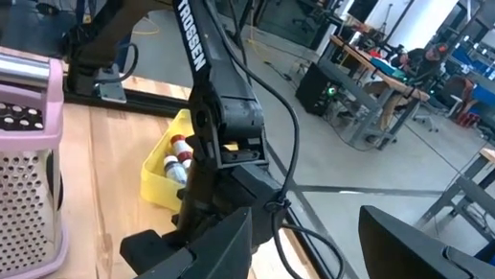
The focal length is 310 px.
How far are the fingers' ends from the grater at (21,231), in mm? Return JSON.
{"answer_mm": 357}
